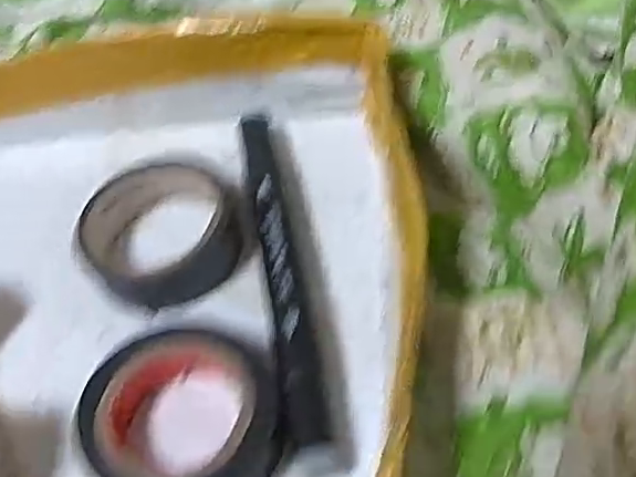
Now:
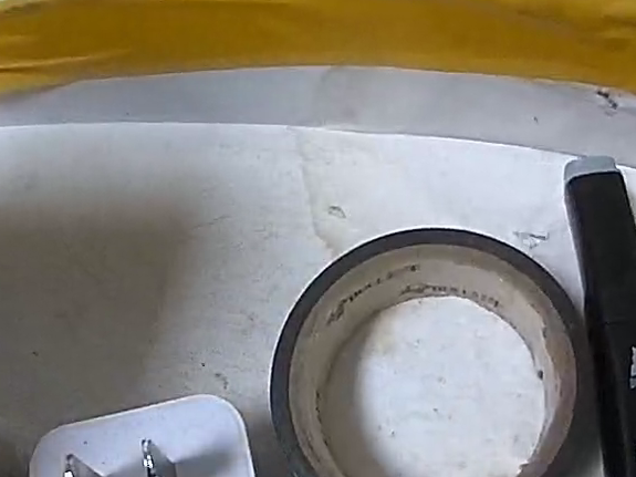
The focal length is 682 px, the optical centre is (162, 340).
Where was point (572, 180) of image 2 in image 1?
[238, 124]
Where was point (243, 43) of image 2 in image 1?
[71, 88]
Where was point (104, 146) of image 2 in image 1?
[3, 160]
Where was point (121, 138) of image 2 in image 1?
[12, 155]
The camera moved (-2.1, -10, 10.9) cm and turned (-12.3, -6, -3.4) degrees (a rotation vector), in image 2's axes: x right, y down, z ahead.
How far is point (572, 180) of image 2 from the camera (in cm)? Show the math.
Same point in image 1: (238, 124)
Lens distortion: too large to triangulate
Depth ≈ 11.5 cm
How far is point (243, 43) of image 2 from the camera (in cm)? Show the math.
Same point in image 1: (71, 88)
Lens distortion: too large to triangulate
Depth ≈ 13.9 cm
